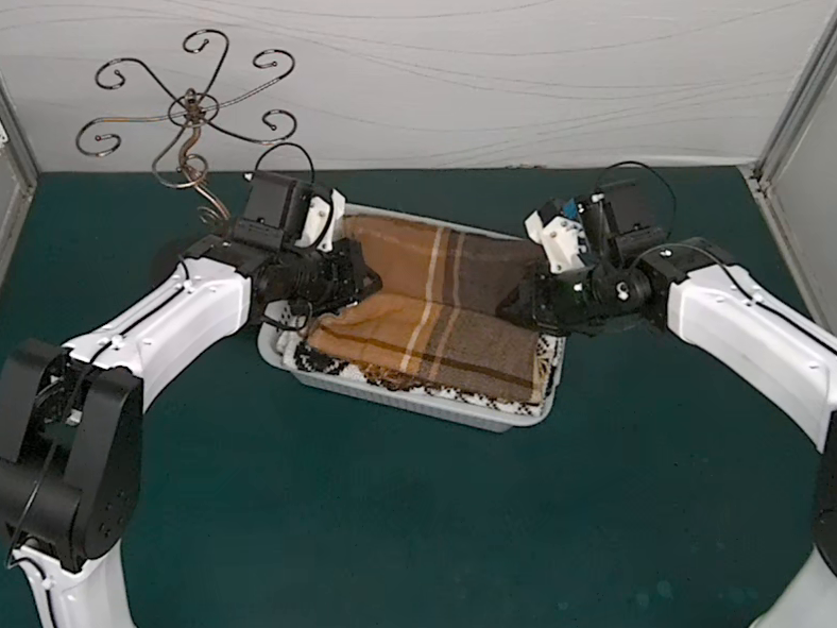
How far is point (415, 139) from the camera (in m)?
1.196
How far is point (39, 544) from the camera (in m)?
0.508
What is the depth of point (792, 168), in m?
1.225
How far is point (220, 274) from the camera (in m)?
0.661
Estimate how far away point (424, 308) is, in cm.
87.6
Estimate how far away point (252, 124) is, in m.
0.836
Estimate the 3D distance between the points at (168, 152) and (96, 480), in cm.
40.0
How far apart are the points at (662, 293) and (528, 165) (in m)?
0.646
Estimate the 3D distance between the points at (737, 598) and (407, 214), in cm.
58.0
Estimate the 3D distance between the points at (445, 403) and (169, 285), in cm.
36.5
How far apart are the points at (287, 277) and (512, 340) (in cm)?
27.0
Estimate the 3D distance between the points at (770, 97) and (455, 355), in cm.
70.2
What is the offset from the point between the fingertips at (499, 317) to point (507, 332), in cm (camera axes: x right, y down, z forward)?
0.1, 1.2, -4.4
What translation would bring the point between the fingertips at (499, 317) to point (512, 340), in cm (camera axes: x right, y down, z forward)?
0.4, 2.0, -5.7
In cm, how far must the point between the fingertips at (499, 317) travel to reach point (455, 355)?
9.8
